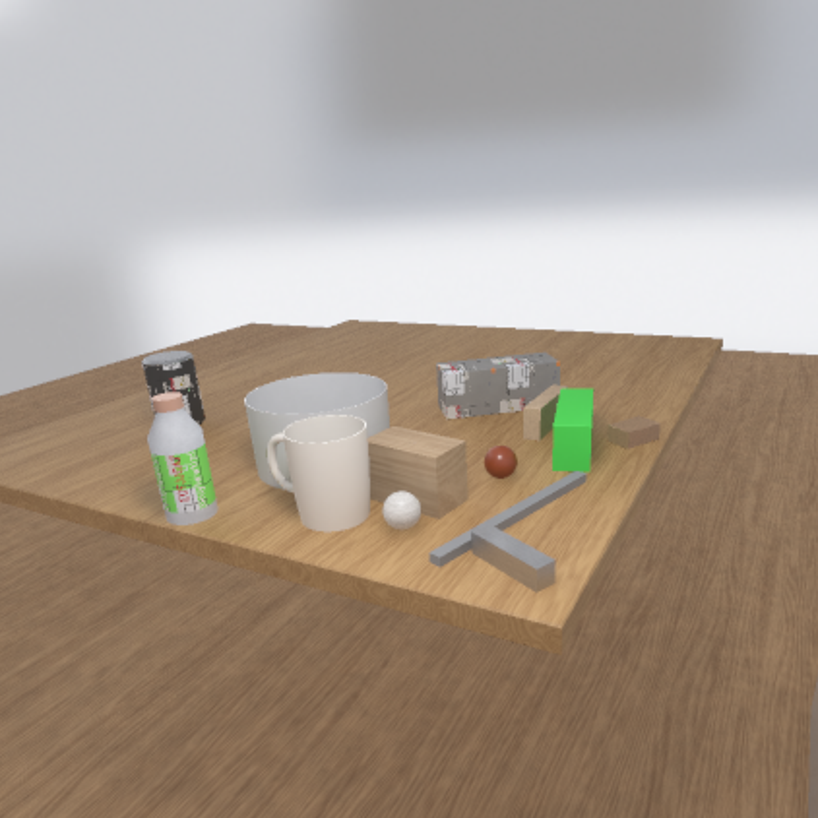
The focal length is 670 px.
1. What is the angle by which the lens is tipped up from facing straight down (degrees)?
72°.
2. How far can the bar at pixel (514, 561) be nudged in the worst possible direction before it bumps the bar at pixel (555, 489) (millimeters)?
6 millimeters.
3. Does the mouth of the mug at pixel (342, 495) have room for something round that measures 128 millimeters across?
No.
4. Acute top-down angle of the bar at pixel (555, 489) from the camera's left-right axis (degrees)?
43°.
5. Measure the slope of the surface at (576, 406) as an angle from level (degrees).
0°.
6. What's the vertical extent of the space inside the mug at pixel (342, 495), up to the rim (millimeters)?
100 millimeters.
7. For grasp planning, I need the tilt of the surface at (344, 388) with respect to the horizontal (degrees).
89°.
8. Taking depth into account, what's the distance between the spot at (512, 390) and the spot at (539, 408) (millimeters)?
127 millimeters.
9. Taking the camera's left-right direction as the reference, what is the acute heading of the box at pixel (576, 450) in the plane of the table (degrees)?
75°.
